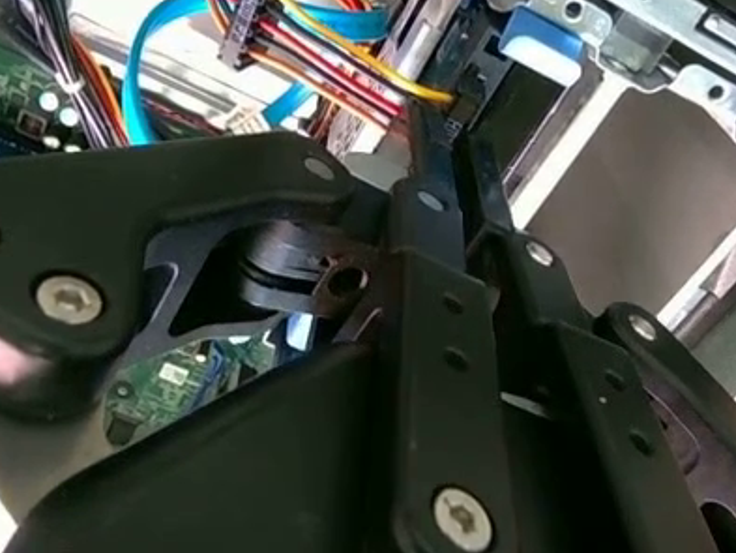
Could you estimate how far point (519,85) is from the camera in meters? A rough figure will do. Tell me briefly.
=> Close to 0.15 metres.
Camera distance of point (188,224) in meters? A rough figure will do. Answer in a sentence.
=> It's roughly 0.09 metres from the lens.
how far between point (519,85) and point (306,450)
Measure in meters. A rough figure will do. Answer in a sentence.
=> My estimate is 0.11 metres.
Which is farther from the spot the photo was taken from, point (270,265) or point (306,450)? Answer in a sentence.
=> My answer is point (270,265).
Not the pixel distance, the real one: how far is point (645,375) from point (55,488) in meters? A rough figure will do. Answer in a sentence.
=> The distance is about 0.08 metres.
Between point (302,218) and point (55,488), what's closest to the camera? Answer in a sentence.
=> That's point (55,488).
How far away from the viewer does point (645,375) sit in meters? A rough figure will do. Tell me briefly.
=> 0.11 metres, roughly.
